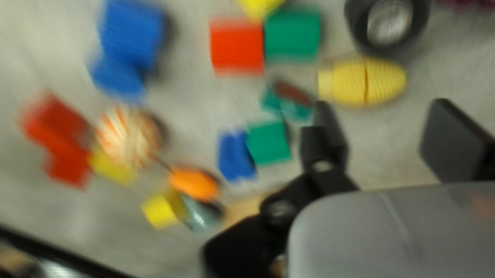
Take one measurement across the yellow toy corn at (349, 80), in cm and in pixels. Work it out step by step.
Actual span: about 7.7 cm
Edge pixels: (317, 77), (405, 87)
Span in pixels = sqrt((405 - 317)^2 + (87 - 77)^2) = 89 px
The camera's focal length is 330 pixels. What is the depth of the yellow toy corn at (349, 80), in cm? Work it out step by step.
Depth = focal length * actual span / span in pixels = 330 * 7.7 / 89 = 28.6 cm
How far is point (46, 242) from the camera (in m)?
0.53
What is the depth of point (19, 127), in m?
0.37
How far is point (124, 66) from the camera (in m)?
0.24
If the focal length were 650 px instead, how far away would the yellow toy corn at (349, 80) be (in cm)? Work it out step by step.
Depth = focal length * actual span / span in pixels = 650 * 7.7 / 89 = 56.2 cm
